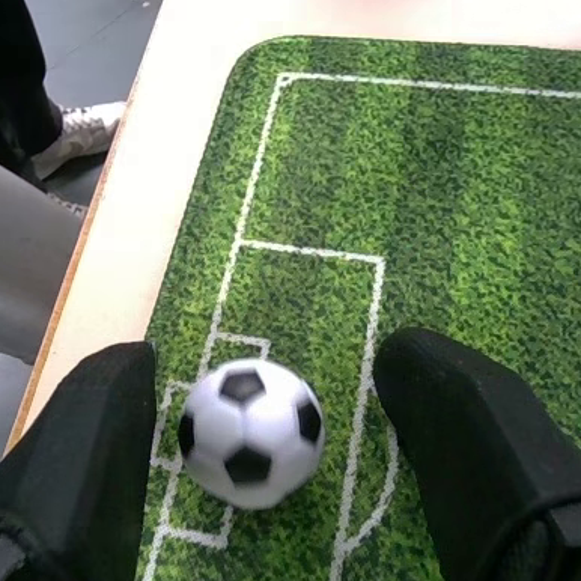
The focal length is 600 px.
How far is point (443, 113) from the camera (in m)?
0.130
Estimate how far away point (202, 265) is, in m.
0.123
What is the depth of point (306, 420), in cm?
9.0
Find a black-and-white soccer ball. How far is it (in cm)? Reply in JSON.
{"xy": [249, 432], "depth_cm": 8.6}
